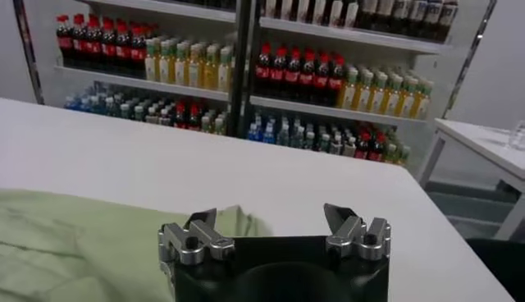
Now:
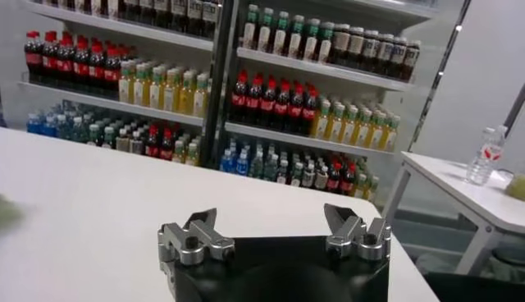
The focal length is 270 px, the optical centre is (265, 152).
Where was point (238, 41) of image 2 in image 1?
[260, 11]
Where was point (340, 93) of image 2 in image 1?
[367, 60]
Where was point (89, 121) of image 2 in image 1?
[119, 101]
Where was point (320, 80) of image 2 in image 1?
[346, 47]
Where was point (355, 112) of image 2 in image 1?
[384, 80]
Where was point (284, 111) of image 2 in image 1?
[309, 81]
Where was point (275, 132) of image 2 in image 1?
[300, 104]
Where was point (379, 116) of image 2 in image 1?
[410, 82]
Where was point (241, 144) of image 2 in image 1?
[267, 118]
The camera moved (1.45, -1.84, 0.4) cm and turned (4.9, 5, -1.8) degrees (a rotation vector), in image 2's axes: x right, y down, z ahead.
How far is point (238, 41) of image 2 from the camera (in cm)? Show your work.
In image 1: (260, 11)
Lens distortion: small
Corrected for the turn = (260, 11) rotated by (-4.9, -5, 1.8) degrees = (241, 38)
Shift in x = 241 - 238 = 3 px, too small to triangulate
Depth by eye ≈ 124.3 cm
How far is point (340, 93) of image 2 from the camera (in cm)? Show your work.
In image 1: (367, 60)
Lens distortion: small
Corrected for the turn = (367, 60) rotated by (-4.9, -5, 1.8) degrees = (341, 90)
Shift in y = 90 - 93 = -3 px, too small to triangulate
Depth by eye ≈ 164.0 cm
